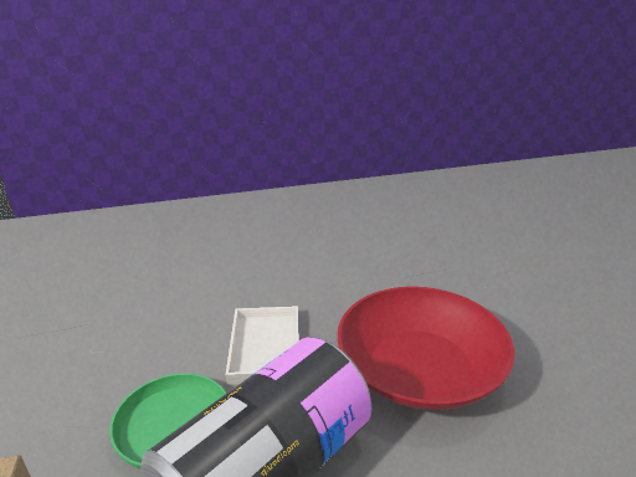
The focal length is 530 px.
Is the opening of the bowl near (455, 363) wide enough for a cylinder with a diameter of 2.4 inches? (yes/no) Yes.
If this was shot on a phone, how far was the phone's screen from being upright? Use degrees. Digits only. 30
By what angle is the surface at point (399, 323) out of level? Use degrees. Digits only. 33
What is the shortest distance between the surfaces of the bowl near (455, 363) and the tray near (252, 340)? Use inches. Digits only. 1.3
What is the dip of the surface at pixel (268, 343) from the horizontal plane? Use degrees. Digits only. 0
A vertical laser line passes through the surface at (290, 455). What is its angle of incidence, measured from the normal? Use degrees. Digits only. 60
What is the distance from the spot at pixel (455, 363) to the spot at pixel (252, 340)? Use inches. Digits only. 6.1
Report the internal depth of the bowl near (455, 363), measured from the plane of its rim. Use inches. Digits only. 1.0
